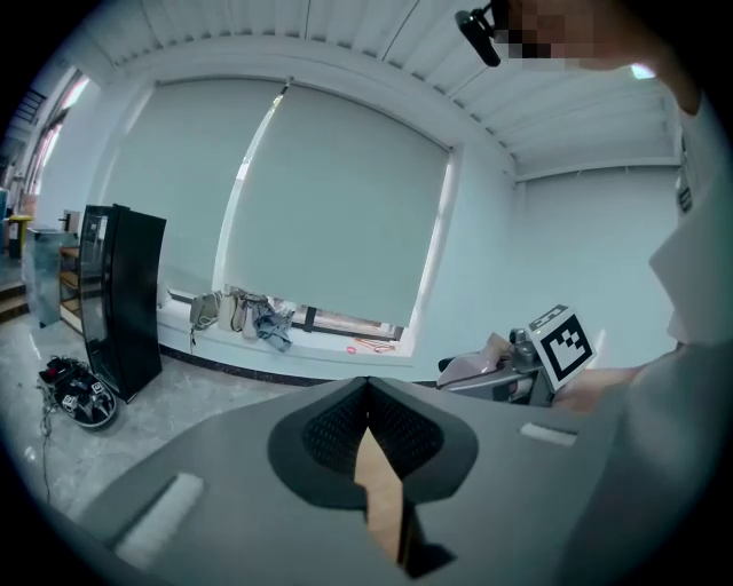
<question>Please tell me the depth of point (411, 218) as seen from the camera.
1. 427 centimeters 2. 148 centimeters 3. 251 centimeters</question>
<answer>2. 148 centimeters</answer>
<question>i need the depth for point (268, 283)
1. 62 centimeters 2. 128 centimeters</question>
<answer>2. 128 centimeters</answer>
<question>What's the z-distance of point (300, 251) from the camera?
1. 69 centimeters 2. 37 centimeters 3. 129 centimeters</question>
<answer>3. 129 centimeters</answer>
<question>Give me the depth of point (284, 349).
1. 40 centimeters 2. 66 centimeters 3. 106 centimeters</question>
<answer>3. 106 centimeters</answer>
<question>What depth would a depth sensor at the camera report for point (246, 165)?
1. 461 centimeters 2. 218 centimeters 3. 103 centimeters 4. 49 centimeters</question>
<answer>3. 103 centimeters</answer>
